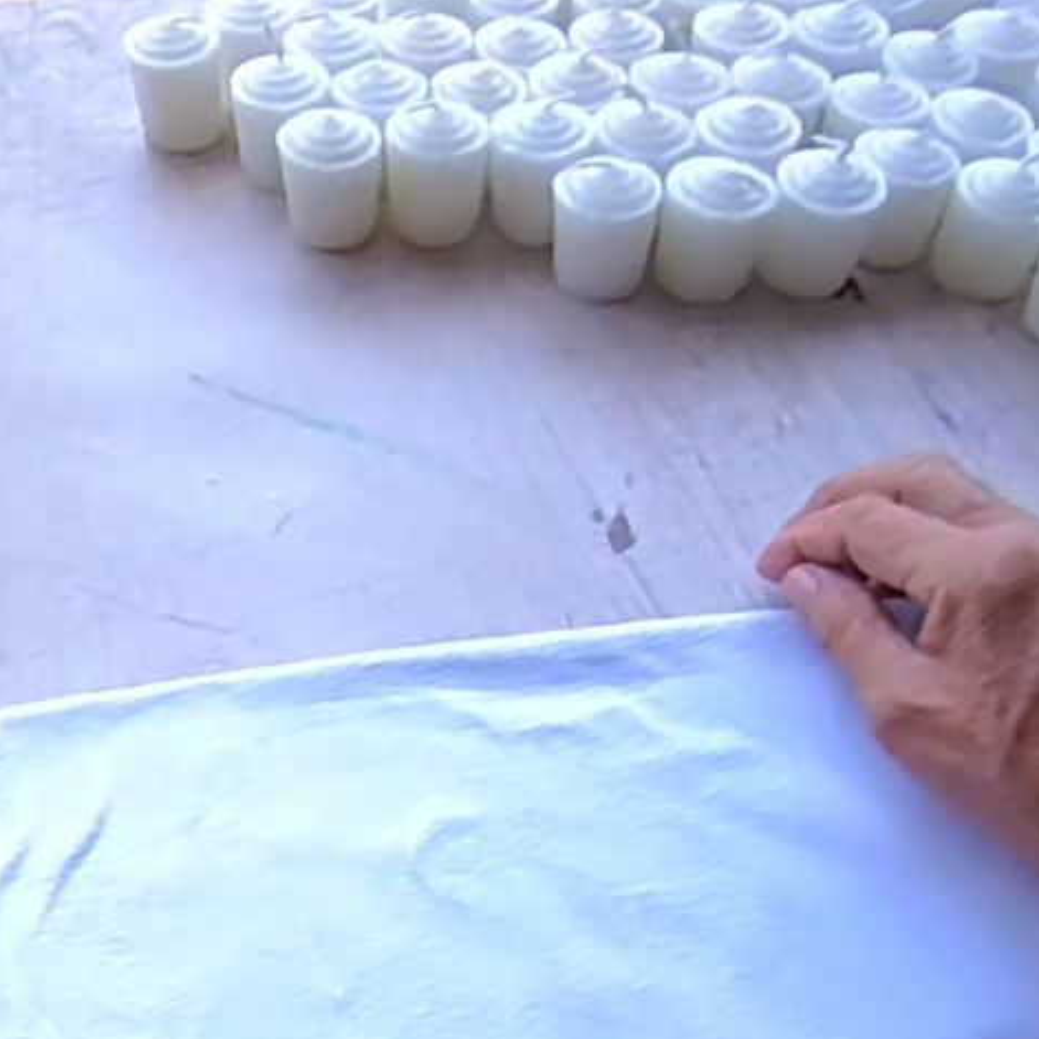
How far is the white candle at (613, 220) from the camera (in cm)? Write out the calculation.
Endpoints: (607, 155), (607, 303)
True size ≈ 5.5 cm
Apparent size = 303 − 155 = 148 px
Focal length ≈ 1300 px
Distance from the camera = focal length × true size ÷ apparent size = 1300 × 5.5 ÷ 148 = 48.3 cm
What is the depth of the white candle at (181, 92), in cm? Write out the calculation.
Endpoints: (174, 14), (174, 153)
True size ≈ 5.8 cm
Apparent size = 153 − 14 = 139 px
Distance from the camera = focal length × true size ÷ apparent size = 1300 × 5.8 ÷ 139 = 54.2 cm
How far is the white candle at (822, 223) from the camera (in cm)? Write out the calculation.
Endpoints: (841, 149), (809, 298)
True size ≈ 5.8 cm
Apparent size = √((841 − 809)² + (298 − 149)²) = 152 px
Distance from the camera = focal length × true size ÷ apparent size = 1300 × 5.8 ÷ 152 = 49.6 cm
